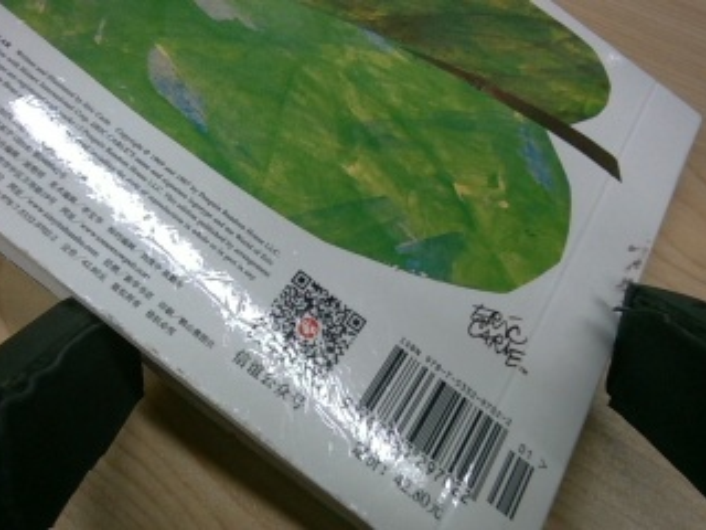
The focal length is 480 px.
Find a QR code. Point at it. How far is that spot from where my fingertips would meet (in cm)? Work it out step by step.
Where the fingertips would meet: pixel (367, 292), depth ≈ 11.2 cm
QR code: pixel (316, 325), depth ≈ 7.7 cm
Ahead = object depth - fingertip depth = 7.7 - 11.2 = -3.5 cm
Right of the fingertips ≈ -1.1 cm
Down from the fingertips ≈ 0.3 cm
Total distance = √(ahead² + right² + down²) = √((-3.5)² + (-1.1)² + 0.3²) = 3.7 cm
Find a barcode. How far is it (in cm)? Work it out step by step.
Location: (422, 409)
Edge pixels: (378, 375), (491, 464)
Span in pixels = √((491 - 378)² + (464 - 375)²) = 144 px
Physical span ≈ 2.1 cm
Depth = focal length × physical span / span in pixels = 480 × 2.1 / 144 = 7.0 cm
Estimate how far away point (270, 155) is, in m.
0.09
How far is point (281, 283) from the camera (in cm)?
7.9
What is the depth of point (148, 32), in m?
0.10
